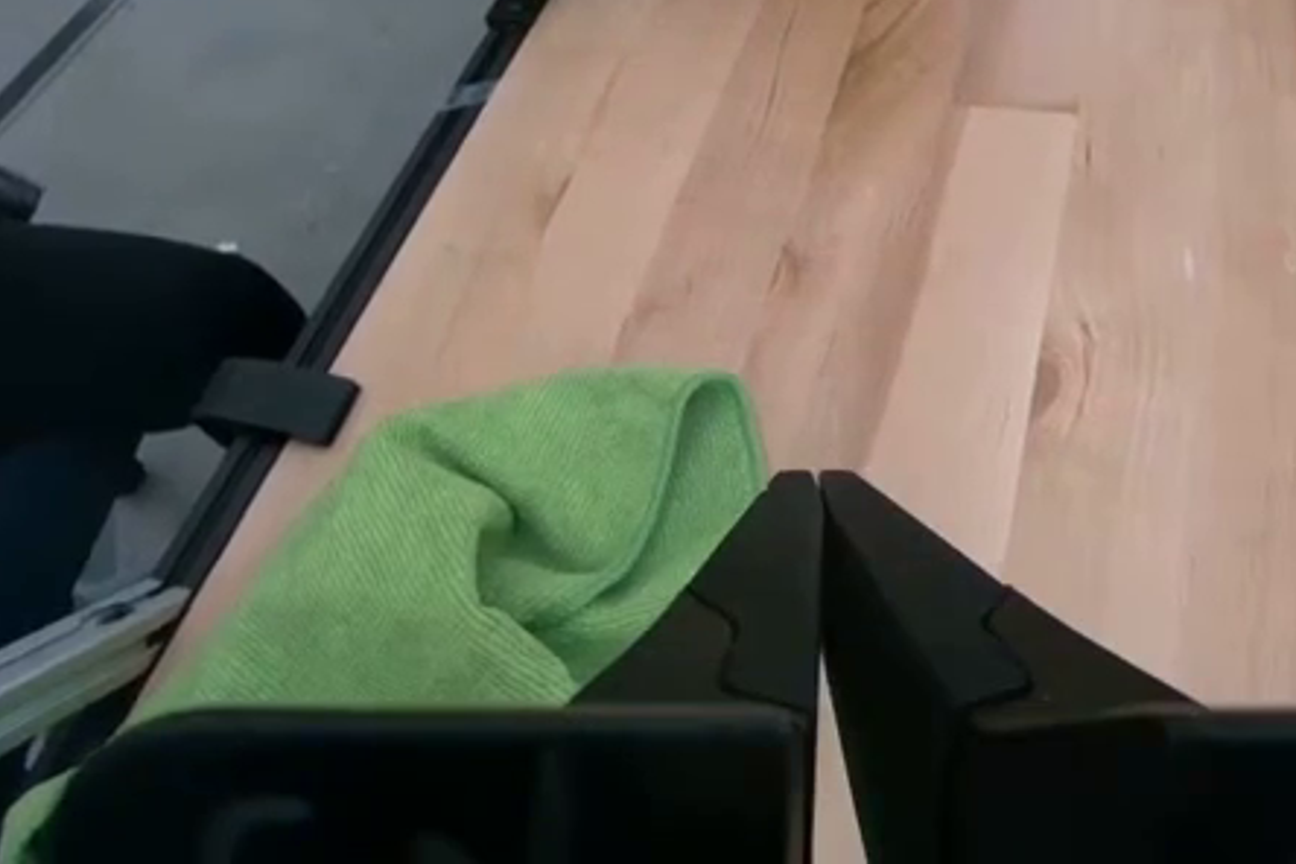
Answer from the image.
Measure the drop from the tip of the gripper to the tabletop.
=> approximately 16 centimetres
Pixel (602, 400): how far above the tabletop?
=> approximately 2 centimetres
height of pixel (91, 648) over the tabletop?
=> approximately 2 centimetres
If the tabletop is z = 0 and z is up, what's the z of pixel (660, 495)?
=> approximately 2 centimetres
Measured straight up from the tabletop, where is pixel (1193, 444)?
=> approximately 0 centimetres
